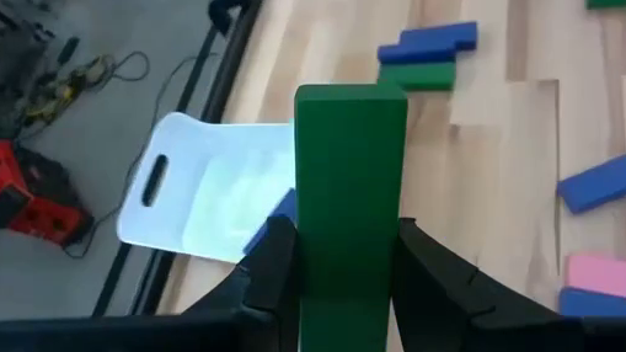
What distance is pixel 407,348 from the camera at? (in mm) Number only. 87
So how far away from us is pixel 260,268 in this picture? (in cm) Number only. 7.5
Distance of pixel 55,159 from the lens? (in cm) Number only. 219.5
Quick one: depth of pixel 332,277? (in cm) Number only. 9.7
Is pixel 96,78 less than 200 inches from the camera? Yes.
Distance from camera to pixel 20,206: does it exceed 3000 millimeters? No.
